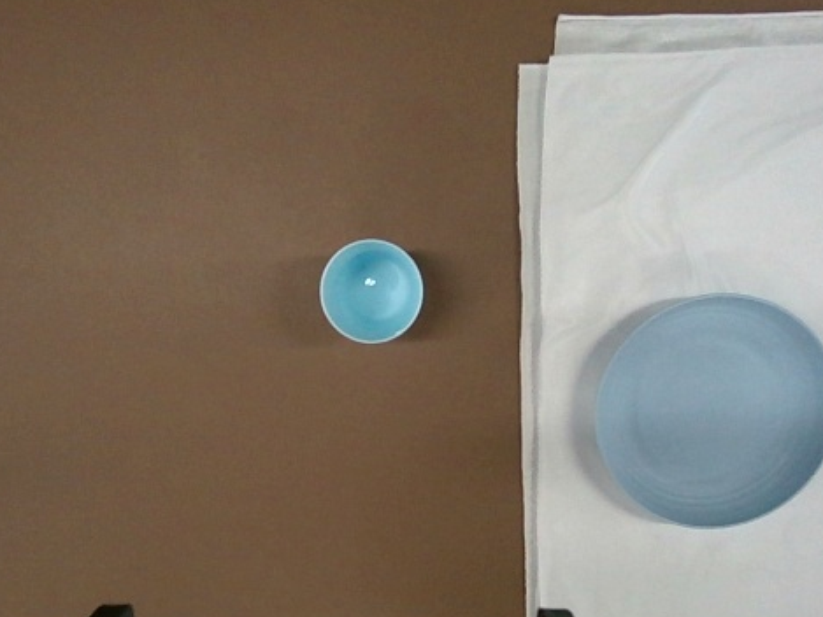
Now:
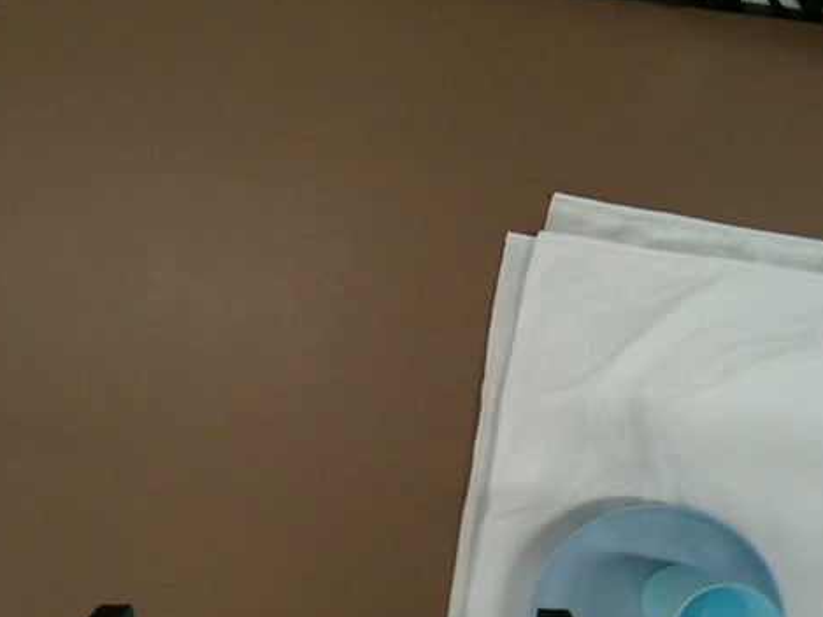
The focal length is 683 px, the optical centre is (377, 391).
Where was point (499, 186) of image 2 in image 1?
[503, 20]
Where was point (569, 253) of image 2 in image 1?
[582, 73]
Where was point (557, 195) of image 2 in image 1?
[561, 17]
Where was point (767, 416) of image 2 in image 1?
[795, 196]
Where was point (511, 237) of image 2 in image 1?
[523, 69]
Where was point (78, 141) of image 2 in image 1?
[91, 56]
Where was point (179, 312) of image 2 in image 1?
[221, 204]
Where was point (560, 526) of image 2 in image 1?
[613, 337]
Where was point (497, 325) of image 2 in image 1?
[523, 157]
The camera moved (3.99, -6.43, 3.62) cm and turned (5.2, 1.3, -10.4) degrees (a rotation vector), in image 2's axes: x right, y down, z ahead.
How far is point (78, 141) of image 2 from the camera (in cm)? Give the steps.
In image 1: (91, 56)
Lens distortion: small
With the camera's turn undone = (91, 56) rotated by (-5.2, -1.3, 10.4) degrees = (143, 82)
Parallax in x = 143 - 78 = 65 px
Pixels from centre = 143 - 377 = -234 px
Depth = (focal length × move right - pixels from centre × move ahead) / parallax = (683 × 3.99 - (-234) × 3.62) / 65 = (2725.17 - (-847.08)) / 65 = 3572.25 / 65 = 55.0 cm
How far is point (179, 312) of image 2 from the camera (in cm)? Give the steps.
In image 1: (221, 204)
Lens distortion: small
With the camera's turn undone = (221, 204) rotated by (-5.2, -1.3, 10.4) degrees = (239, 242)
Parallax in y = 242 - 312 = -70 px
Pixels from centre = 242 - 391 = -149 px
Depth = (focal length × move down - pixels from centre × move ahead) / parallax = (683 × (-6.43) - (-149) × 3.62) / (-70) = (-4391.69 - (-539.38)) / (-70) = -3852.31 / (-70) = 55.0 cm
